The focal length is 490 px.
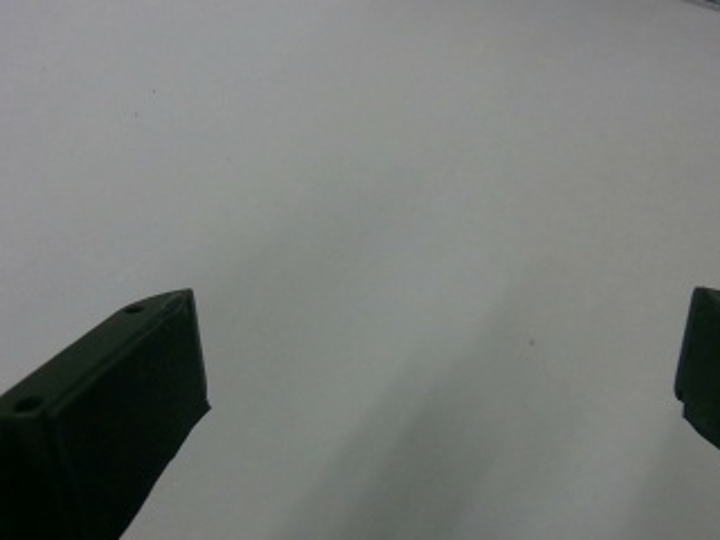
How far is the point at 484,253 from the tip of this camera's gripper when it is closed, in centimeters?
7.1

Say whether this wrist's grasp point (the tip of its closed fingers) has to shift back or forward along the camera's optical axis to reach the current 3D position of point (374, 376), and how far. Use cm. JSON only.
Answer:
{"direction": "forward", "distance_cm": 4.4}

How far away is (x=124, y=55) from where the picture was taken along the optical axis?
0.844 ft

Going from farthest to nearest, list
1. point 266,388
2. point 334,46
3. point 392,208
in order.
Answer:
point 334,46
point 392,208
point 266,388

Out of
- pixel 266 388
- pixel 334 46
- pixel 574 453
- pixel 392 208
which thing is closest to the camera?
pixel 574 453

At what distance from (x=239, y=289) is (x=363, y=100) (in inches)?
4.16

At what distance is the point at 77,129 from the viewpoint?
232mm

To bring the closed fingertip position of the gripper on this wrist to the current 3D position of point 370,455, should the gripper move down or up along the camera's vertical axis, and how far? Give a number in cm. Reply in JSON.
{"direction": "down", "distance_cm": 4.7}

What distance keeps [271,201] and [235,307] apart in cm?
4.7

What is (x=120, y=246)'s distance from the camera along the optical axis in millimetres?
195

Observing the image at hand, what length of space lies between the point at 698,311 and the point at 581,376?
7.5 cm

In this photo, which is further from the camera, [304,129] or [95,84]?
[95,84]

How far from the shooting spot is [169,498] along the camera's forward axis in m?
0.145

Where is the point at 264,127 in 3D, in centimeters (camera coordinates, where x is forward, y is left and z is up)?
(22.1, 4.2, 6.3)

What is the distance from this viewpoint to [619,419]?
0.141m

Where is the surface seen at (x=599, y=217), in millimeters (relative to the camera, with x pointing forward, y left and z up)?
(179, -91, 20)

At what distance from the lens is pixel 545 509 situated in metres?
0.132

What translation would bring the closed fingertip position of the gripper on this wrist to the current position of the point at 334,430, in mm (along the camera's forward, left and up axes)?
(37, 27, -41)

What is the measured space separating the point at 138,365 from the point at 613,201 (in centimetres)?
17.4

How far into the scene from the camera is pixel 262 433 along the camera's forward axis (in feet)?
0.497

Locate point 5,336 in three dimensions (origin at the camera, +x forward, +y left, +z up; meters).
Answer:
(0.179, 0.122, -0.023)

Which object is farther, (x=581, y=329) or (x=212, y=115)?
(x=212, y=115)

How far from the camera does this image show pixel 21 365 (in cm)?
17.2

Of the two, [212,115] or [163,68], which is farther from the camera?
[163,68]

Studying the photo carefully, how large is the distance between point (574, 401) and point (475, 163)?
0.102 metres

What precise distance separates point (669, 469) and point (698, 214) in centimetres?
9.7

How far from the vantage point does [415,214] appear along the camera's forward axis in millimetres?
188
